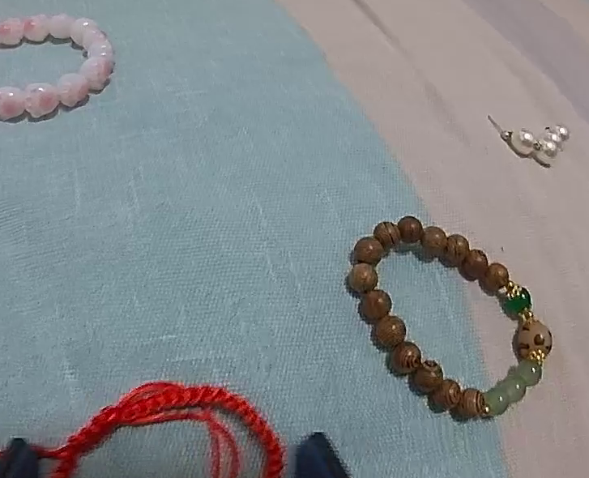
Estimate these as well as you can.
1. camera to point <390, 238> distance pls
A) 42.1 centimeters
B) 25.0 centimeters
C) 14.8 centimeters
C
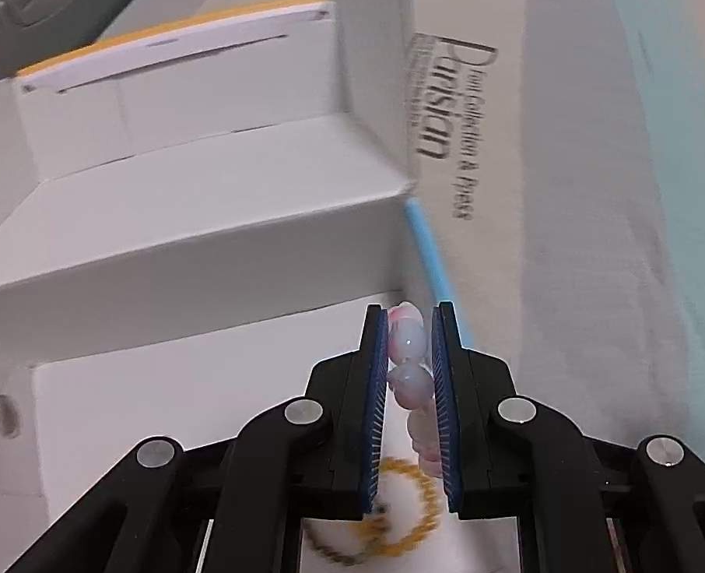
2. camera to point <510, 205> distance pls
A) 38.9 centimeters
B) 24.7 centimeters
A
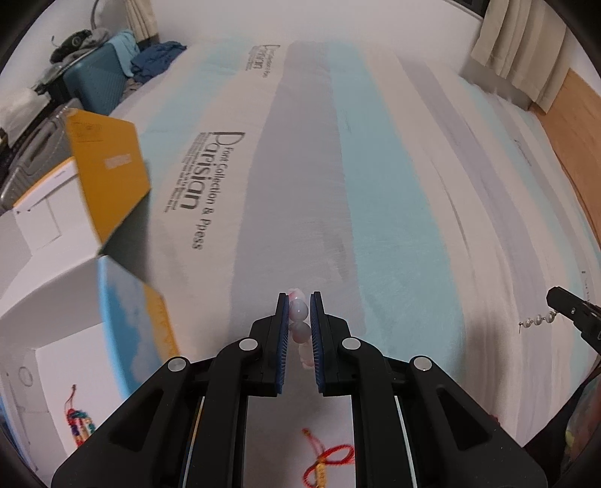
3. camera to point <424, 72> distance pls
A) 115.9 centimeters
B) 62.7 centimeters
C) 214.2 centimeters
B
